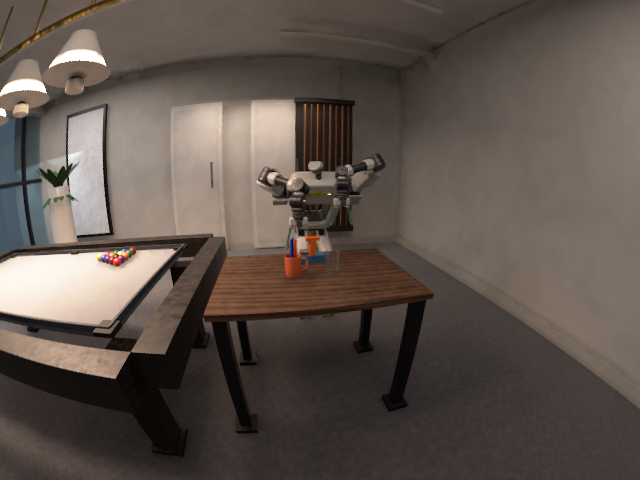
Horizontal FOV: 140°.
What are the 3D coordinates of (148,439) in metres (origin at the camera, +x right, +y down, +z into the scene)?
(-0.932, 1.084, 0.903)

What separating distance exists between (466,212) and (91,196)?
5.84 metres

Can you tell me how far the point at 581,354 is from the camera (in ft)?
3.96

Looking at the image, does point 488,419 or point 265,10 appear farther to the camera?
point 265,10

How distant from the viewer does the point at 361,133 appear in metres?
4.08

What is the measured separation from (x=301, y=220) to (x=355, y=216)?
3170 mm

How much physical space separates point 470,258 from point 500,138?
1.46m

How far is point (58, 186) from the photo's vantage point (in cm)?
232.3

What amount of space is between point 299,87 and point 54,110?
191.87 inches

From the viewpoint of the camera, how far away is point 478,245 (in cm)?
267.1

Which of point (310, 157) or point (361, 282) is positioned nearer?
point (361, 282)

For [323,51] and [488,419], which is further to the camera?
[323,51]

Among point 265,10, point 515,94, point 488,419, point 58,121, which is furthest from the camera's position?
point 58,121

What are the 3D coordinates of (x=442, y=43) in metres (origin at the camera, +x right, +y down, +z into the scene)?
(1.702, -2.730, 2.624)

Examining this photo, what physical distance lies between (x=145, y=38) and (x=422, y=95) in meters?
4.07

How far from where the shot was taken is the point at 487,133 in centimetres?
231.9

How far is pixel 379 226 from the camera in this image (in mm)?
4590

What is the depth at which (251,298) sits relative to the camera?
3.384ft

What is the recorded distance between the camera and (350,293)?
3.564ft

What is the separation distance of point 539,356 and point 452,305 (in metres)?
1.08

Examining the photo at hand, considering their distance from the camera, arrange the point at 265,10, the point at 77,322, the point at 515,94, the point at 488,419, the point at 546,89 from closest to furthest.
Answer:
the point at 77,322
the point at 488,419
the point at 546,89
the point at 515,94
the point at 265,10

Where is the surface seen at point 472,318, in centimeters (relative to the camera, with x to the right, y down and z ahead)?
(145.8, 75.1, 212.7)

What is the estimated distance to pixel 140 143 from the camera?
3.37 m
